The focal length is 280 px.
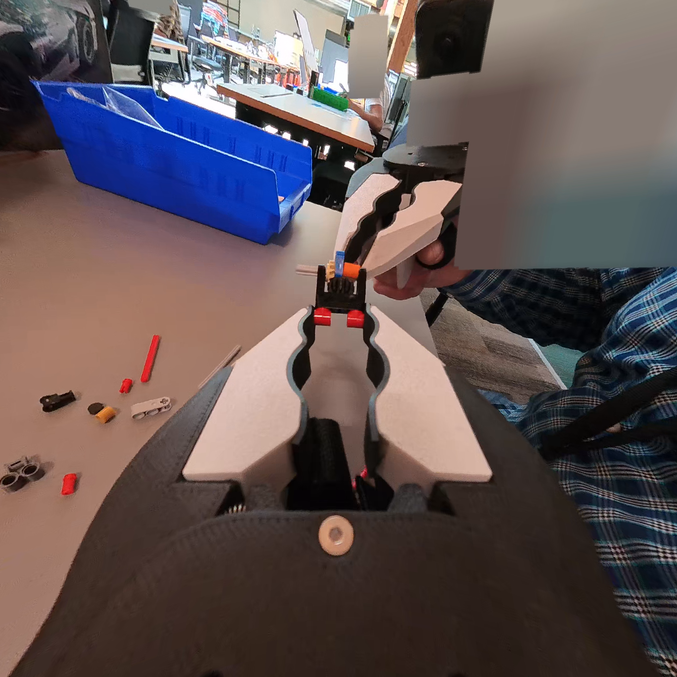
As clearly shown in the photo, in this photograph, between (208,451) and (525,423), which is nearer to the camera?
(208,451)

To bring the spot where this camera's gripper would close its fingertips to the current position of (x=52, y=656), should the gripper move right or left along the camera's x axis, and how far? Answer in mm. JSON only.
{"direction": "left", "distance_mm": 41}

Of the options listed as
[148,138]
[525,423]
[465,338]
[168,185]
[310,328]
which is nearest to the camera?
[310,328]

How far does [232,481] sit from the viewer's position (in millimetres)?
62

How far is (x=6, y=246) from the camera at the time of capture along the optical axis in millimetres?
268

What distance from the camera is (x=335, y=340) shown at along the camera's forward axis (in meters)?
0.310

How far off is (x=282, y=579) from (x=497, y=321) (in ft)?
1.291

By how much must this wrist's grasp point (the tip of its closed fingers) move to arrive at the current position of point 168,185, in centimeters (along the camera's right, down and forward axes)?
(-22.2, -18.3, 21.8)

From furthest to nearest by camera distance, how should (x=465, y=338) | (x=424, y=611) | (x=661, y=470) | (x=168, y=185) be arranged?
(x=465, y=338), (x=168, y=185), (x=661, y=470), (x=424, y=611)

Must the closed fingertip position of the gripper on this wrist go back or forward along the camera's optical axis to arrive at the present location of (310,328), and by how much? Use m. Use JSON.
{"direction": "back", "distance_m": 0.026}

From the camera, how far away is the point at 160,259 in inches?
12.63

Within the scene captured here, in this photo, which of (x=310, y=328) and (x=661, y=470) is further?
(x=661, y=470)

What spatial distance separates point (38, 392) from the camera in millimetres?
186

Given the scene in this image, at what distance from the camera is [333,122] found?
155.0 centimetres

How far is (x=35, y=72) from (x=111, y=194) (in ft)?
0.588

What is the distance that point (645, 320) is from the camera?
236 mm

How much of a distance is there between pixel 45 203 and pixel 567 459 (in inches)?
22.96

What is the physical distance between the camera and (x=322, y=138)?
1.410 metres

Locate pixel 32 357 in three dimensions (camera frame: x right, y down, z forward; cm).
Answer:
(-21.7, 1.3, 20.1)

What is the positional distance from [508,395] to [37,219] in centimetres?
182.4

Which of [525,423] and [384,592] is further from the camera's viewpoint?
[525,423]

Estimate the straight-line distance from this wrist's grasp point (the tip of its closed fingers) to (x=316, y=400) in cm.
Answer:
11.9

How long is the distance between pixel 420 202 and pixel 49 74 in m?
0.569

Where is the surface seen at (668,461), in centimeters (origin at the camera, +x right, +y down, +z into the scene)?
(20.1, 7.5, 17.3)

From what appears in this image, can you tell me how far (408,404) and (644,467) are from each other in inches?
8.29

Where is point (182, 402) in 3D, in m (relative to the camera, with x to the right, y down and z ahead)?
(-0.115, 0.047, 0.211)

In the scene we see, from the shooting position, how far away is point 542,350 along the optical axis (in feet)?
6.706
